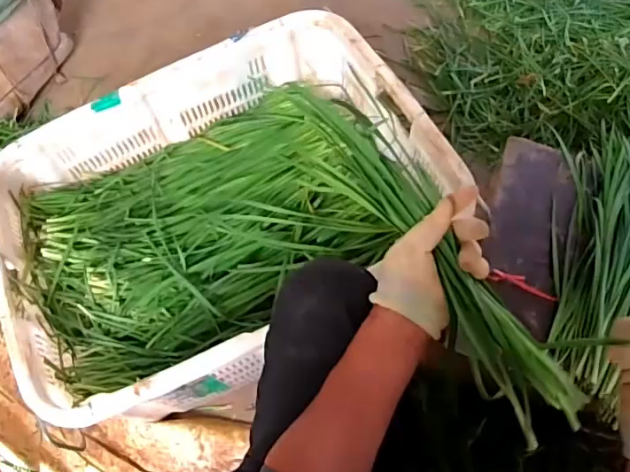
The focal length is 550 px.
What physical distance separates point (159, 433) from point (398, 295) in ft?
2.034

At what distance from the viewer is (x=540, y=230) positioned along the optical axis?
2.487 feet

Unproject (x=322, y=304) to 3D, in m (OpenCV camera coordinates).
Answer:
(0.007, 0.066, 0.519)

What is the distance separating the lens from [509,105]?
1133 mm

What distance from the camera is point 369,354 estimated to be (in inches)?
19.03

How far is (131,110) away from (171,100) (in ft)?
0.235

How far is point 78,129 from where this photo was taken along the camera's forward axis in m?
0.827

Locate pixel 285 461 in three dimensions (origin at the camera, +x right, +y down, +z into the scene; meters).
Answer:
(-0.028, 0.205, 0.461)

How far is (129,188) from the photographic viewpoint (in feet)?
2.930

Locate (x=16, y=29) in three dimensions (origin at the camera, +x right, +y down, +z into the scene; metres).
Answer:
(-0.742, -0.471, 1.118)

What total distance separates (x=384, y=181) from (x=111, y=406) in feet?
1.425

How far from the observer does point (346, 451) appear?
45.7cm

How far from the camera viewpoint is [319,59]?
0.935 meters

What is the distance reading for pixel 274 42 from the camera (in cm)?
86.2

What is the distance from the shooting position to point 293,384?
52.7 cm
